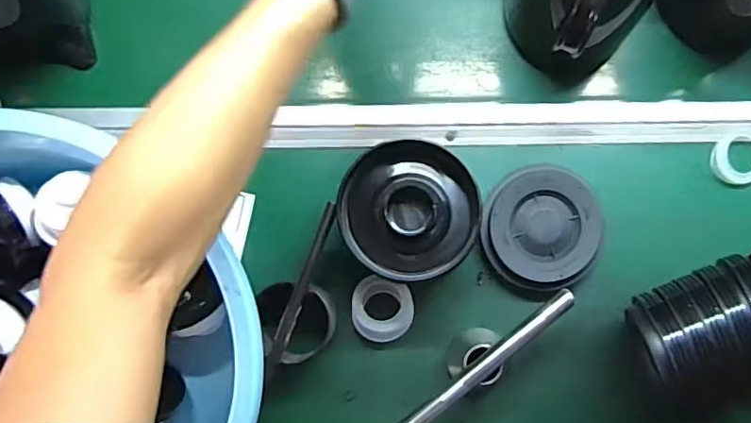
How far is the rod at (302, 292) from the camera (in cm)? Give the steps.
Opposite edges: (334, 203), (265, 381)
Actual span ≈ 17.0 cm
Span in the image = sqrt((334 - 265)^2 + (381 - 203)^2) = 191 px
Focal length ≈ 550 px
Depth = focal length * actual span / span in the image = 550 * 17.0 / 191 = 49.0 cm
